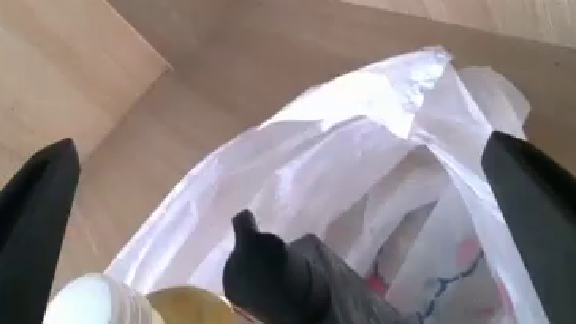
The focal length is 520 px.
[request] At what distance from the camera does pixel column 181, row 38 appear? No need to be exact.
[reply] About 62 cm from the camera.
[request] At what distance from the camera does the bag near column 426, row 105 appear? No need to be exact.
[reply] About 20 cm from the camera.
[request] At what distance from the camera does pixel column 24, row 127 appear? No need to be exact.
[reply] About 58 cm from the camera.
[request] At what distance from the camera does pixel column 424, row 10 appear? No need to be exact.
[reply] About 43 cm from the camera.
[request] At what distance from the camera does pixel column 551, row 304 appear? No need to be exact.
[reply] About 10 cm from the camera.
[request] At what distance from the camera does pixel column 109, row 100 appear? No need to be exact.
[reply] About 63 cm from the camera.
